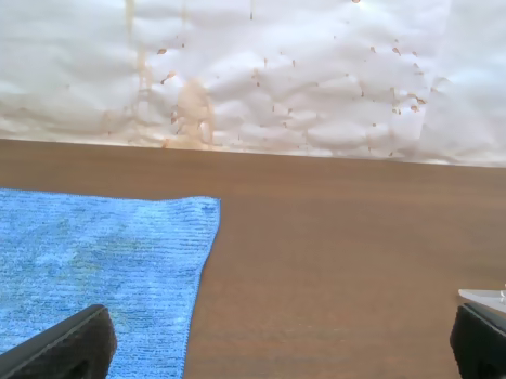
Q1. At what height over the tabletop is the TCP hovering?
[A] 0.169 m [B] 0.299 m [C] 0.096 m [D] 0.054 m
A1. [A]

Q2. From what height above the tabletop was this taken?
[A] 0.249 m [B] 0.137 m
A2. [A]

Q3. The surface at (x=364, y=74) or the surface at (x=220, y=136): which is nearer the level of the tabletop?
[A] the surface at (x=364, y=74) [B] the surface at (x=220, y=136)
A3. [B]

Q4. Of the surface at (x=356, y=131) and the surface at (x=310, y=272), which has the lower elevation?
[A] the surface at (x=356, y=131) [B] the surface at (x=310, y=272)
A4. [B]

